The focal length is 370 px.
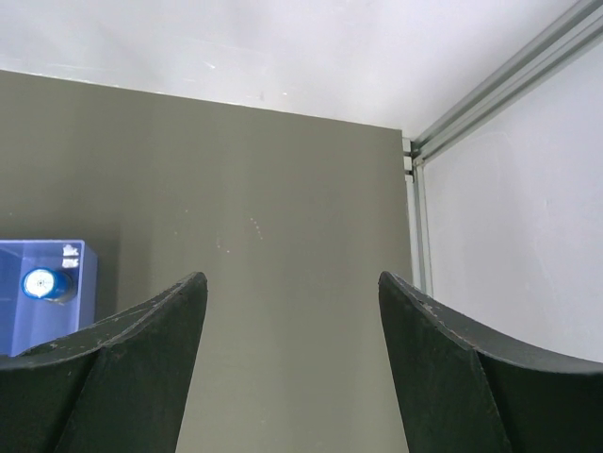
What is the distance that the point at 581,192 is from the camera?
0.331m

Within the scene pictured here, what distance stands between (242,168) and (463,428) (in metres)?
0.416

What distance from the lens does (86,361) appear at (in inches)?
2.56

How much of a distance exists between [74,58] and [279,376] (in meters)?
0.413

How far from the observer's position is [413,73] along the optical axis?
416 mm

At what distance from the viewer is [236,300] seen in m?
0.421

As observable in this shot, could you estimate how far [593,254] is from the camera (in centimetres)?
31.8

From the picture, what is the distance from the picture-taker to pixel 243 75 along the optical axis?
423 millimetres

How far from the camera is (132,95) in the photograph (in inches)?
17.46

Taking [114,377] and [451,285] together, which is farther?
[451,285]

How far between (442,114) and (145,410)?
0.508 m

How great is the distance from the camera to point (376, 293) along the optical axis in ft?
1.532

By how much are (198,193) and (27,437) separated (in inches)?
15.67

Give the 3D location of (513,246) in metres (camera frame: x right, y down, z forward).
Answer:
(0.233, 0.019, 0.402)

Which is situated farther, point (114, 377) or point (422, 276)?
point (422, 276)

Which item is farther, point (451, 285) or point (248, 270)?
point (451, 285)

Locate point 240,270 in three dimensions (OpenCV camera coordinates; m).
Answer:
(-0.070, 0.047, 0.430)

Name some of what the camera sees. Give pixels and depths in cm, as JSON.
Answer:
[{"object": "metal frame post", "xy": [415, 217], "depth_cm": 52.4}]
